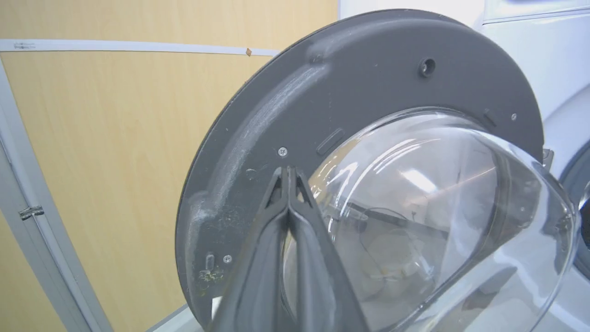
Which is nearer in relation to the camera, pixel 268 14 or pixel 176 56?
pixel 176 56

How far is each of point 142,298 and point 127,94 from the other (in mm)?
495

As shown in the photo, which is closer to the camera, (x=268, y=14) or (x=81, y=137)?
(x=81, y=137)

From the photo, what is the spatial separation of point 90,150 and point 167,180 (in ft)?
0.54

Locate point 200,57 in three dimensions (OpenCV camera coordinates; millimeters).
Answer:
(-221, -245, 533)

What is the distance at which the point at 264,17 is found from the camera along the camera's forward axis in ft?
2.10

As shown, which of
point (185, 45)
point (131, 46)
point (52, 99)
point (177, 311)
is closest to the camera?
point (52, 99)

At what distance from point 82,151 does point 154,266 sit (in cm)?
32.4

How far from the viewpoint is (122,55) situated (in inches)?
16.70

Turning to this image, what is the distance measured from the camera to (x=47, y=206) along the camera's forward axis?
0.39 metres

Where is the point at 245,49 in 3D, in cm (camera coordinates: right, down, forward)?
(-13.1, -30.5, 61.7)

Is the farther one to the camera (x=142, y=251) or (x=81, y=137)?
(x=142, y=251)

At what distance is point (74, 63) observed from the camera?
1.230 feet

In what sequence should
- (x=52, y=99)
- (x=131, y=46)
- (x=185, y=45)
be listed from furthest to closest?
(x=185, y=45), (x=131, y=46), (x=52, y=99)

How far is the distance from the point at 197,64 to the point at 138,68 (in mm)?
127

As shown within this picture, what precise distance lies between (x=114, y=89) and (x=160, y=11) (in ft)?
0.62

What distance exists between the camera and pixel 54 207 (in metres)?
0.39

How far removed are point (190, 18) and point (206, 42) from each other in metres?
0.06

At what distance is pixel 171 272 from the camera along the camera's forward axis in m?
0.59

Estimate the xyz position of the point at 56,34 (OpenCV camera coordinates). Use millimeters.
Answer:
(-395, -211, 348)

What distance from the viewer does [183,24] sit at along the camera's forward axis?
49.1 cm

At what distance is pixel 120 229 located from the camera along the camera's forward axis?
18.98 inches

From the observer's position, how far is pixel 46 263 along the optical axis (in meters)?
0.40
